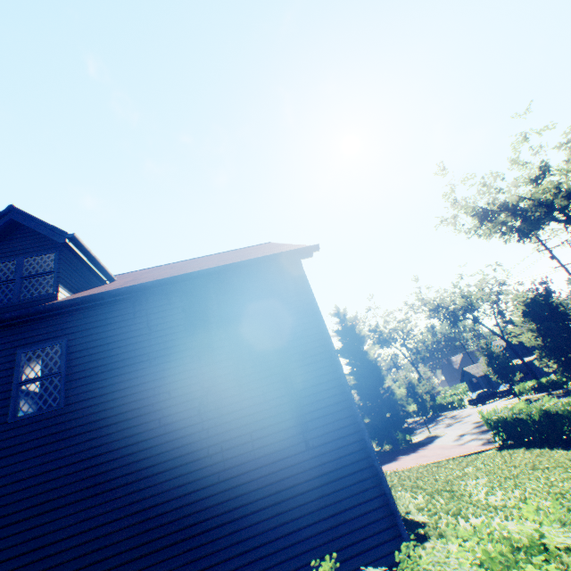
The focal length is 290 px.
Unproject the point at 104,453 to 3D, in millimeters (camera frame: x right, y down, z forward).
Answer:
(-3636, 3385, 5746)

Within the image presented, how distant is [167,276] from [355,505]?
6992 millimetres

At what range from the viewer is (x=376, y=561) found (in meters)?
5.17

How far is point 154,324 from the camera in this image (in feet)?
23.3

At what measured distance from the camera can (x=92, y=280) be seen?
9.63m

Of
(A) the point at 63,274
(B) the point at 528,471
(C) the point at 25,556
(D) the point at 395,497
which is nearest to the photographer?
(C) the point at 25,556

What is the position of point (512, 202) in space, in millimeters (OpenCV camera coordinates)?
(21871, -8035, 27500)

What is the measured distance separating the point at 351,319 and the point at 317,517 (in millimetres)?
26481

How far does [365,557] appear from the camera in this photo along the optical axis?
5.19 m

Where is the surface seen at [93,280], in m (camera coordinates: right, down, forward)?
(-6.53, -0.17, 9.70)

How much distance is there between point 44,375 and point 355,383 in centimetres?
2668

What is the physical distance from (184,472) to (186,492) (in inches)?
13.6

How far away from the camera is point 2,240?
830 centimetres

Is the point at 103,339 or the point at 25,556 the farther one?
the point at 103,339

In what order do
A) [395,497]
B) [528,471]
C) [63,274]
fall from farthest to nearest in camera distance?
[528,471] > [63,274] > [395,497]

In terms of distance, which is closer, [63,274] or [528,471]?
[63,274]

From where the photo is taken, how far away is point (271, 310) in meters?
7.47

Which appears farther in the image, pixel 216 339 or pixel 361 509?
pixel 216 339

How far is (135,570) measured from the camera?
4.94 meters

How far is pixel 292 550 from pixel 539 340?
1672cm

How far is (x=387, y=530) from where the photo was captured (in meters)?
5.39

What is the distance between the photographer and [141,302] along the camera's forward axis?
738cm

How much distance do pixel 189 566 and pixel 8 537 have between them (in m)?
3.26
